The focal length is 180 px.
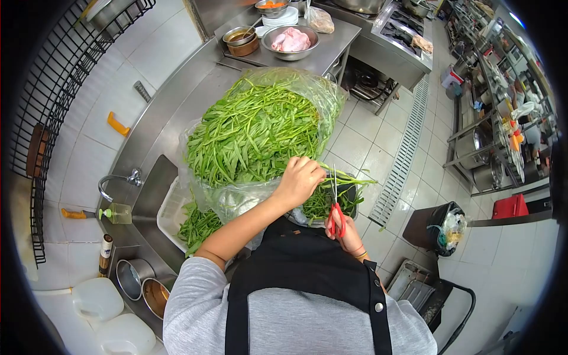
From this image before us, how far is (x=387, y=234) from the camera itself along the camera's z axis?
1305 mm

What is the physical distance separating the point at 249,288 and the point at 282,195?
0.203 metres

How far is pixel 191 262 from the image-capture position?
290 millimetres

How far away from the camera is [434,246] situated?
2.780 ft

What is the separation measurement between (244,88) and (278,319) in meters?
0.624

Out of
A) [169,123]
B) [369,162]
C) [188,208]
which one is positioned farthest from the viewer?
[369,162]

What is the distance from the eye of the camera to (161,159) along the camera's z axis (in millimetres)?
662

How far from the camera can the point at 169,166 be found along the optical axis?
718mm

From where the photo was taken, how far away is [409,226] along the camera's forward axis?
4.071 ft

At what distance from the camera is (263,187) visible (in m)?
0.536

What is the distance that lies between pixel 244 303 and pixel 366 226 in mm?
1354

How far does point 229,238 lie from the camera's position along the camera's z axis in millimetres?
364

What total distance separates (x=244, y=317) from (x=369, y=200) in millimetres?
1385

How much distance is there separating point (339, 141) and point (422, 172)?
2.951 feet

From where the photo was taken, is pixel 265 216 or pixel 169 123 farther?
pixel 169 123

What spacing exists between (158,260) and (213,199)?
0.388 metres

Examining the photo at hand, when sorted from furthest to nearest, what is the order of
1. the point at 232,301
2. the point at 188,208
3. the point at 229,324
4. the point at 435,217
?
1. the point at 435,217
2. the point at 188,208
3. the point at 232,301
4. the point at 229,324

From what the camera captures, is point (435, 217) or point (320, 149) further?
point (435, 217)

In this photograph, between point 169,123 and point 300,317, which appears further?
point 169,123

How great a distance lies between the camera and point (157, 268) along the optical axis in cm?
54.2

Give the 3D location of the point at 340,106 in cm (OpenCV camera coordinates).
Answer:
(18.6, -25.3, 59.2)

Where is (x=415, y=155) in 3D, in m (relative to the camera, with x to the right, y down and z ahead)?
(1.236, -0.213, 1.438)

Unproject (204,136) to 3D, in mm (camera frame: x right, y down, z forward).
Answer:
(-228, -114, 456)
